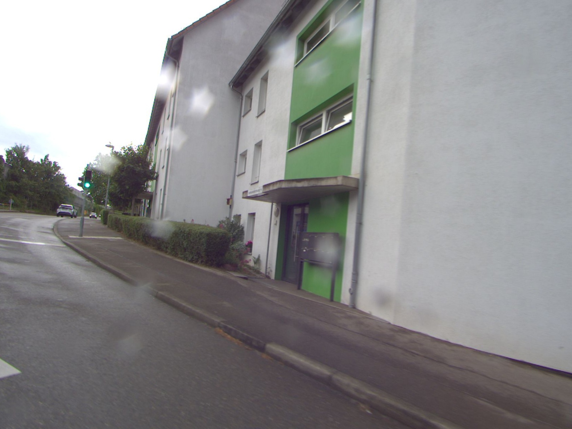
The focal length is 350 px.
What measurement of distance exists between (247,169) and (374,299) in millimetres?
9626

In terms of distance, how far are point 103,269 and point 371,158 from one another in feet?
23.3

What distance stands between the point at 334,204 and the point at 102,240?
12256 mm

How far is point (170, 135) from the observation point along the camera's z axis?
18.0 m

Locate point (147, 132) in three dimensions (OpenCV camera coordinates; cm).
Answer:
(-1203, -684, 3037)

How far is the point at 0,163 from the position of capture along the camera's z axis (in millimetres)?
48857

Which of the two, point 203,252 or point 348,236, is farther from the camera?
point 203,252

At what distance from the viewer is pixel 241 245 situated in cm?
1391

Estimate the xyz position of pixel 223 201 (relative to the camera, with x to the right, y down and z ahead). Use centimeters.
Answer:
(-299, -61, 1678)

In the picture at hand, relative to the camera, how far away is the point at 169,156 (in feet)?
53.9

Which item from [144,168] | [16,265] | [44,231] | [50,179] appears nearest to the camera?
[16,265]

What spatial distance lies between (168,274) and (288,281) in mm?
3889

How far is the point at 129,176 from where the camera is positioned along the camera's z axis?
21.1m

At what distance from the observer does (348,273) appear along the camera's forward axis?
7742mm

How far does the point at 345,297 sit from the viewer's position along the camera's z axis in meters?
7.73

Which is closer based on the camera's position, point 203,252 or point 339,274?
point 339,274

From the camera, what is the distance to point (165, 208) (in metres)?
16.0

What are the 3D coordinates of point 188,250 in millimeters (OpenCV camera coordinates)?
(-3128, 1127, 11215)

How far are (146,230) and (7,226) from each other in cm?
868

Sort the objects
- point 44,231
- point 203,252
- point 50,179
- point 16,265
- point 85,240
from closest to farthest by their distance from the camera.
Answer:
point 16,265, point 203,252, point 85,240, point 44,231, point 50,179

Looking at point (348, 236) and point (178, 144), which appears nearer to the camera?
point (348, 236)

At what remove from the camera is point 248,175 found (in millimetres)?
14979

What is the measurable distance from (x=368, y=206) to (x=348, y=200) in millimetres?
749
